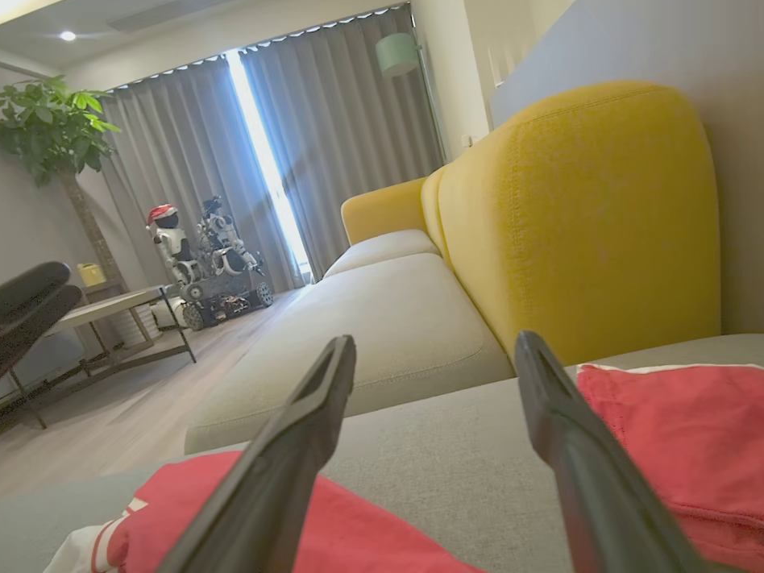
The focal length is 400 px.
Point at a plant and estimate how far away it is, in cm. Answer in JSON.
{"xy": [46, 125], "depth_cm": 262.0}
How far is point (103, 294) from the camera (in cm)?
270.4
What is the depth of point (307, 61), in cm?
336.6
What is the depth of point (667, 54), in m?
0.583
